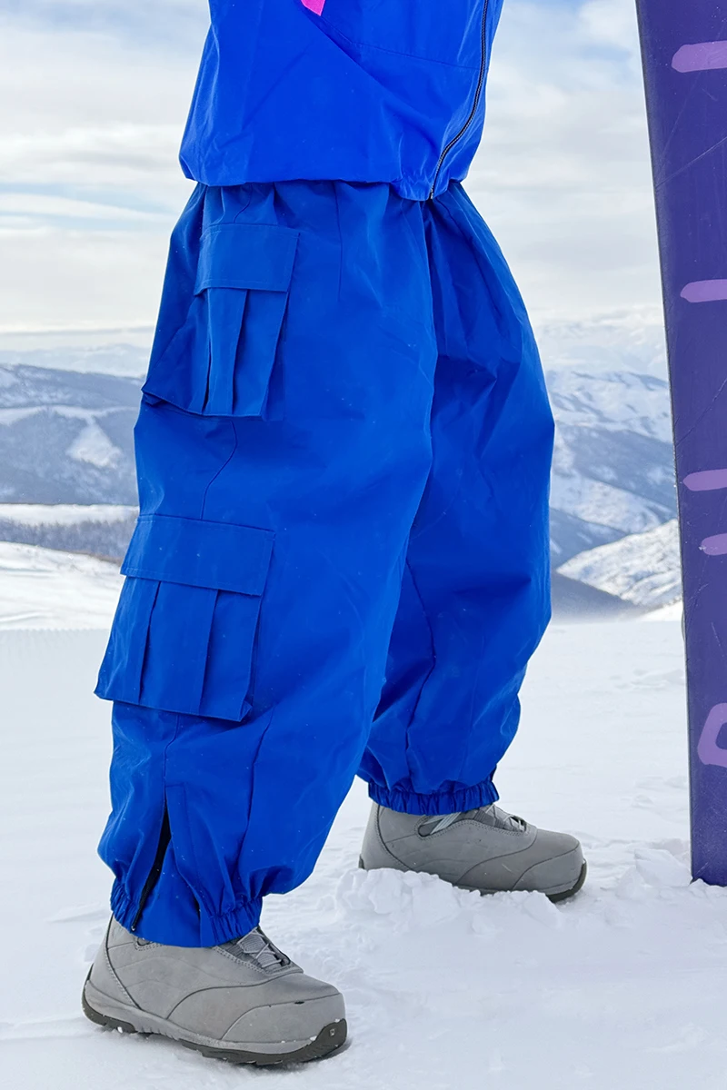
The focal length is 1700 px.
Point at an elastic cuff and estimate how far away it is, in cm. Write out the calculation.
Pixel: (182, 932)
Edges: (115, 917), (255, 926)
Apparent size = sqrt((255 - 115)^2 + (926 - 917)^2) = 140 px
Actual size ≈ 15.6 cm
Depth = focal length * actual size / apparent size = 1700 * 15.6 / 140 = 189.4 cm
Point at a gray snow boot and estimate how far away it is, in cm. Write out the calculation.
Pixel: (214, 997)
Edges: (88, 974), (343, 1024)
Apparent size = sqrt((343 - 88)^2 + (1024 - 974)^2) = 260 px
Actual size ≈ 28.8 cm
Depth = focal length * actual size / apparent size = 1700 * 28.8 / 260 = 188.3 cm
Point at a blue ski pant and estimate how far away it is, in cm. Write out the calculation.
Pixel: (321, 540)
Edges: (228, 938), (392, 192)
Apparent size = sqrt((392 - 228)^2 + (938 - 192)^2) = 764 px
Actual size ≈ 85.8 cm
Depth = focal length * actual size / apparent size = 1700 * 85.8 / 764 = 190.9 cm
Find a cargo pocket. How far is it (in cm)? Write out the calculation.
Pixel: (187, 617)
Edges: (165, 710), (212, 523)
Apparent size = sqrt((212 - 165)^2 + (710 - 523)^2) = 193 px
Actual size ≈ 21.2 cm
Depth = focal length * actual size / apparent size = 1700 * 21.2 / 193 = 186.7 cm
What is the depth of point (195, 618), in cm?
186.8
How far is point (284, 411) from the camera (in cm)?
188.4
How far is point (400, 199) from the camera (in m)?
2.00
